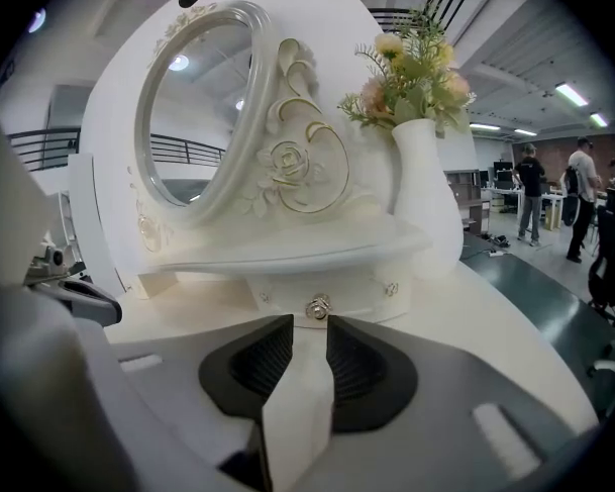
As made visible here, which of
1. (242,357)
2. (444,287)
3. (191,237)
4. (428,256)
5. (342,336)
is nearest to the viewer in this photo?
(242,357)

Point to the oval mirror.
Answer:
(196, 109)

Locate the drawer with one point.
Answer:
(343, 295)

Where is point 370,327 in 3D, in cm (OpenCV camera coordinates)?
(3.8, 5.0, 8.3)

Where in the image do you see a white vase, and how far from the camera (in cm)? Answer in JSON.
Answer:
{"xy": [425, 180], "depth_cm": 15.2}

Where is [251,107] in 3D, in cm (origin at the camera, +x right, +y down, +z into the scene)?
(-9.1, -22.4, 18.7)

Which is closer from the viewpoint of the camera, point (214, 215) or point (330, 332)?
point (330, 332)

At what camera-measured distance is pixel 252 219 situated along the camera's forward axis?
266 mm

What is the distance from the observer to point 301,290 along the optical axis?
0.145m

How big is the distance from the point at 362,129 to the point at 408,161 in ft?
0.282

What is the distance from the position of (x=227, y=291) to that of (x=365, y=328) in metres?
0.259

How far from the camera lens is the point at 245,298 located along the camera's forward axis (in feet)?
0.745

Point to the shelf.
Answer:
[292, 252]

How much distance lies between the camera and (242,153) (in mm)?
218

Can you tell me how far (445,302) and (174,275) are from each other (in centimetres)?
59.4

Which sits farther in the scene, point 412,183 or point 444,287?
point 412,183

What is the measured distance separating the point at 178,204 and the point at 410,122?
0.494 meters

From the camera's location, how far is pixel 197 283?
1.086ft

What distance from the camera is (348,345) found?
0.251 ft

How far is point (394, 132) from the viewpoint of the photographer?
0.156 meters

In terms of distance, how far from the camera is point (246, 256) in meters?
0.140
